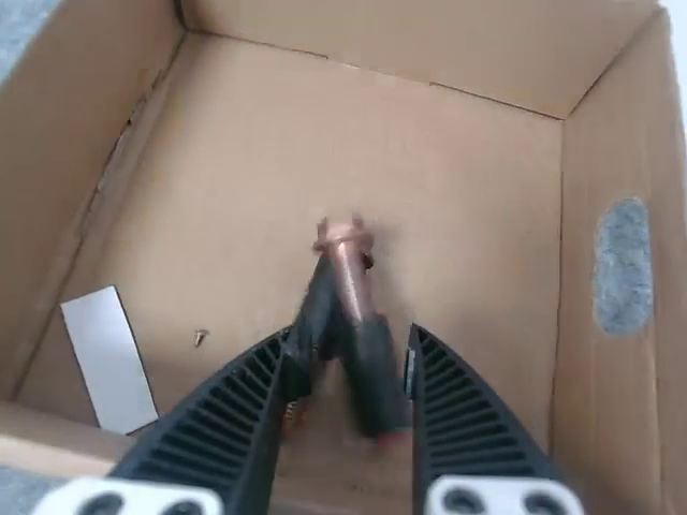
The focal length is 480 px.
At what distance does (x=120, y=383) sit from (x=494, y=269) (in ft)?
0.468

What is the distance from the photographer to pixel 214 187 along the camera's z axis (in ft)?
0.620

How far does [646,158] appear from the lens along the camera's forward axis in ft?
0.541

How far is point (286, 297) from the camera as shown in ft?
0.585

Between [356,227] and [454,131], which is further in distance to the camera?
[454,131]

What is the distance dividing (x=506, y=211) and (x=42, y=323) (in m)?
0.179

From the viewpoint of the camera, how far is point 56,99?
14.8 centimetres

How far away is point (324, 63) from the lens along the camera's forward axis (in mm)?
218

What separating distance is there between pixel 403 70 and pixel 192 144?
10.2 centimetres

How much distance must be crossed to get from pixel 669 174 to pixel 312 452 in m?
0.144

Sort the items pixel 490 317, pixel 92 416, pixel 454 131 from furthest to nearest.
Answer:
1. pixel 454 131
2. pixel 490 317
3. pixel 92 416

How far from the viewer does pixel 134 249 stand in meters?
0.176

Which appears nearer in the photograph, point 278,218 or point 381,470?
point 381,470

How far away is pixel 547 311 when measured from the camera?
19.3 cm

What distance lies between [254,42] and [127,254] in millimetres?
112

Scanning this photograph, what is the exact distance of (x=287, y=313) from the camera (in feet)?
0.578

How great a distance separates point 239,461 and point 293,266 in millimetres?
103

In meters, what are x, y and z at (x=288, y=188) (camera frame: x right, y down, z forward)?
(-0.026, -0.028, 0.194)

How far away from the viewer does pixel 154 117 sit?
19.6cm

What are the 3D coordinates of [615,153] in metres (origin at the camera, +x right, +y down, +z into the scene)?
(0.098, -0.039, 0.183)

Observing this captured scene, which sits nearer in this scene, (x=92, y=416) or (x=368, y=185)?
(x=92, y=416)

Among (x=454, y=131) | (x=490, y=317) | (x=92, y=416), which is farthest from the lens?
(x=454, y=131)

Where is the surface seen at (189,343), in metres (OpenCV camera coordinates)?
(-0.057, 0.030, 0.167)
